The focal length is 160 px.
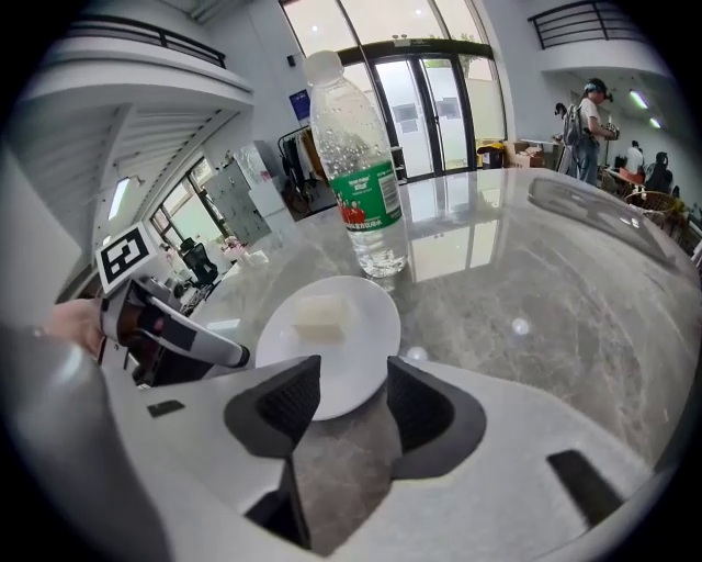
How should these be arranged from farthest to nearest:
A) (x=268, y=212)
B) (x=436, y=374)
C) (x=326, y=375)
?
(x=268, y=212) → (x=326, y=375) → (x=436, y=374)

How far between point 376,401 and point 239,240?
385.6 cm

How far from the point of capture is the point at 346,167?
0.12 meters

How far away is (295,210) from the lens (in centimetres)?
270.5

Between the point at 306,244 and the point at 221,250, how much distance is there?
14.625ft

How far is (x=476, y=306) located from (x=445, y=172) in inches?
153.39

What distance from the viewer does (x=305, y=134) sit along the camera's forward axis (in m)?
1.98

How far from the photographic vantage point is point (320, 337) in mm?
157

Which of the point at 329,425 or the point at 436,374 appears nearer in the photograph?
the point at 436,374

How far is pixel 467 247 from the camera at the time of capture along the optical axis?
0.19 m

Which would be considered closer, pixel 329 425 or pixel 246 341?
pixel 329 425

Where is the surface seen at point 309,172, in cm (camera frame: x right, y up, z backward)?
(-67.4, 164.0, -232.3)

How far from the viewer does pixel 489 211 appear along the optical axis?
0.755 feet

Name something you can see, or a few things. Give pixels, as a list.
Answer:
- food (319, 315)

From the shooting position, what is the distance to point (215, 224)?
3.16 m

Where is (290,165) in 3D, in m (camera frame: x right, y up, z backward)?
(-1.006, 1.798, -2.281)

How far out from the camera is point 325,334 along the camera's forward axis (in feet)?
0.50

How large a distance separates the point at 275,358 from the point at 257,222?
3331 mm
